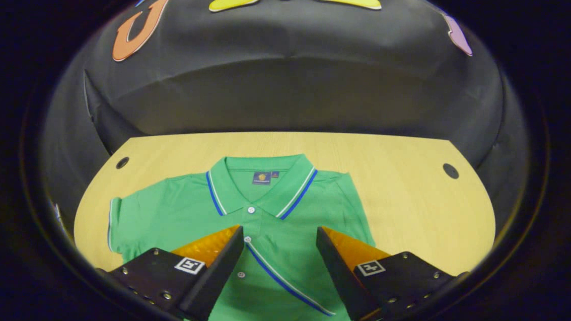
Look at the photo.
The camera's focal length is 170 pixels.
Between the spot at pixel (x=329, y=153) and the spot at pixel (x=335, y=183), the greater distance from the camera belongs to the spot at pixel (x=329, y=153).
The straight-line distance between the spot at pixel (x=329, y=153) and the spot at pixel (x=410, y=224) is 19.5 centimeters.
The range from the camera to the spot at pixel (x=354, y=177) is 23.7 centimeters.
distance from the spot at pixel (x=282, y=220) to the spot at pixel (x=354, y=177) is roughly 13.5 centimeters
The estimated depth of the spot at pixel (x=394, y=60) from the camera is 20.0 centimeters.
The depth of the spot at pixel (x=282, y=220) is 17.9 centimeters.
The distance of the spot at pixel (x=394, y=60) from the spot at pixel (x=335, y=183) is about 29.3 centimeters.
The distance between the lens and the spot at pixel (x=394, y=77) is 23.0 centimeters.
